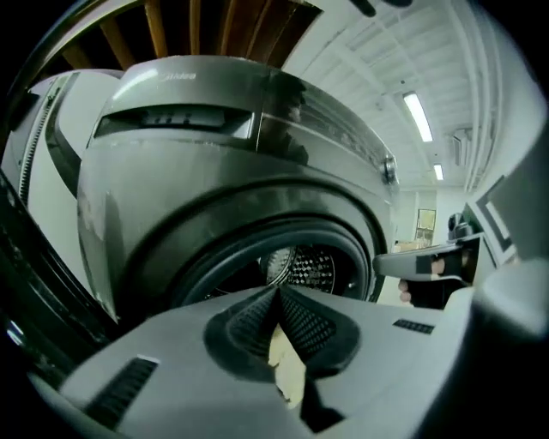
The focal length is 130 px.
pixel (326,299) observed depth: 2.9 inches.
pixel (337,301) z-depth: 2.8 inches.
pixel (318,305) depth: 2.7 inches.
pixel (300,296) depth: 3.4 inches.
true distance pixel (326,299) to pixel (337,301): 0.3 inches.
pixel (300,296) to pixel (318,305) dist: 0.8 inches.
